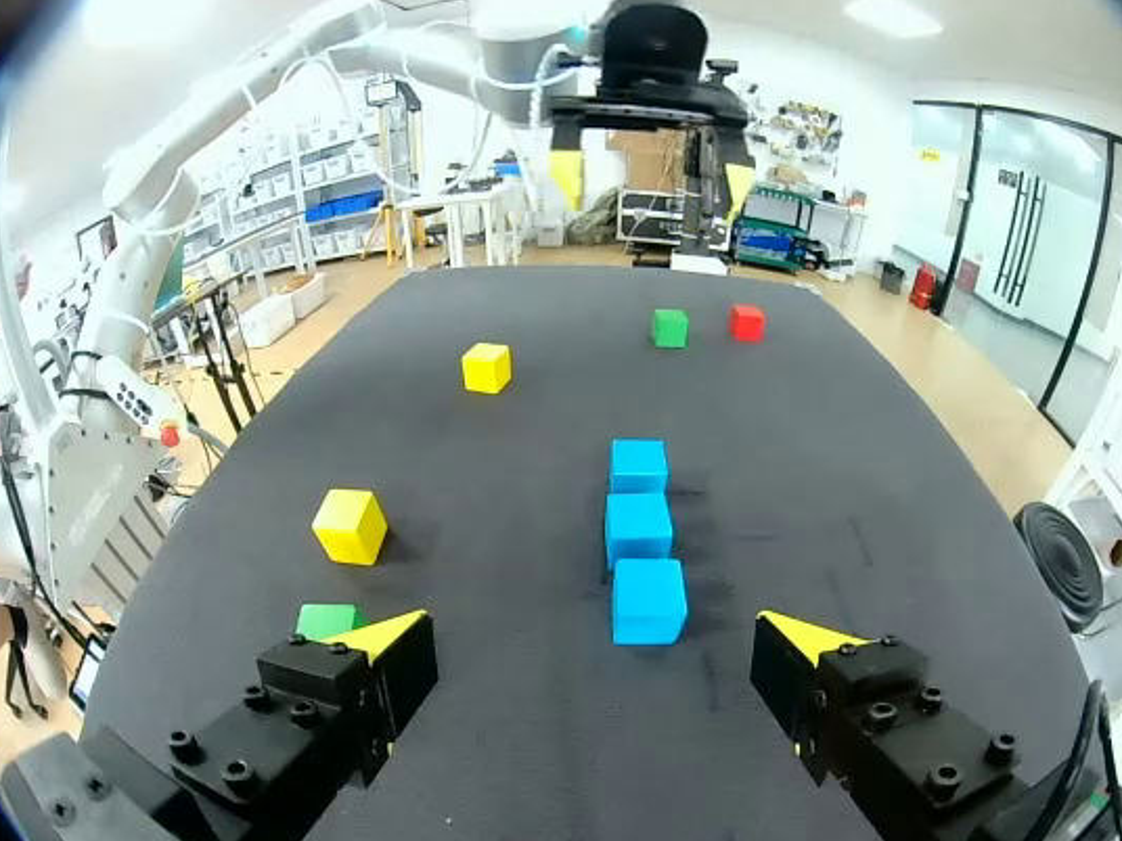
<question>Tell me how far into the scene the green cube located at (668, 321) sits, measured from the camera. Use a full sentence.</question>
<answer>The camera sees the green cube located at (668, 321) at a depth of 16.4 in.</answer>
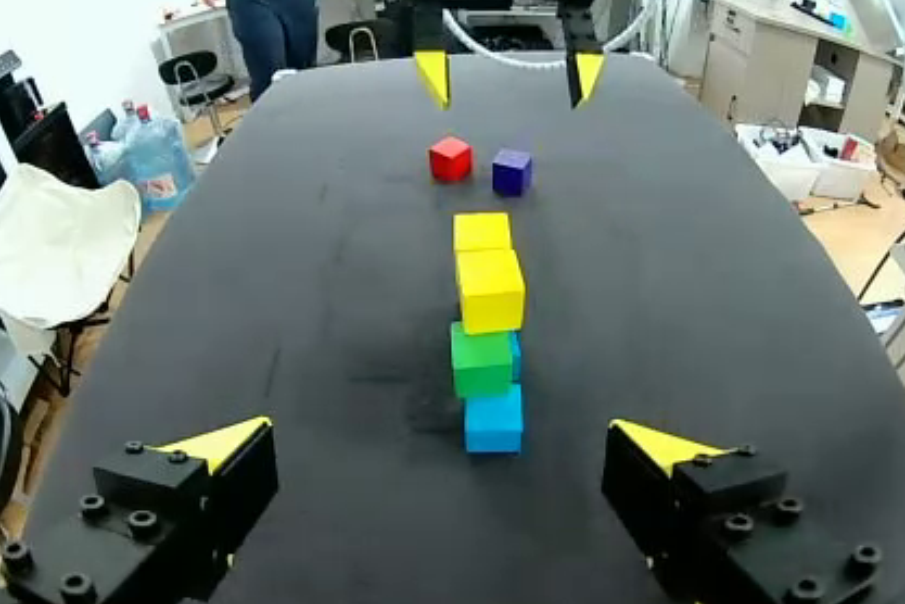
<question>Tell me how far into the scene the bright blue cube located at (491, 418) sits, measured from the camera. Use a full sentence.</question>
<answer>The camera sees the bright blue cube located at (491, 418) at a depth of 9.0 in.</answer>
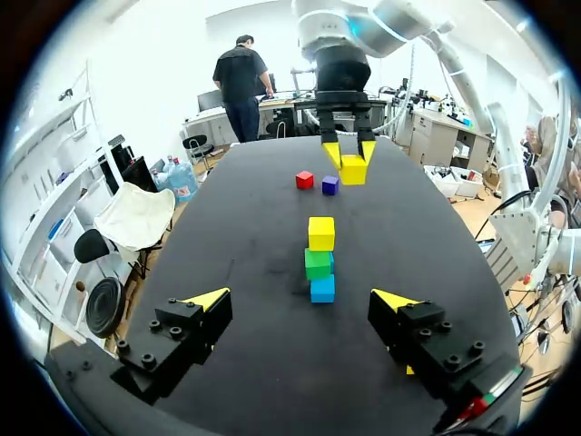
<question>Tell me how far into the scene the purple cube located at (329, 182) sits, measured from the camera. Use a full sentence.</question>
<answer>The camera sees the purple cube located at (329, 182) at a depth of 16.2 in.</answer>
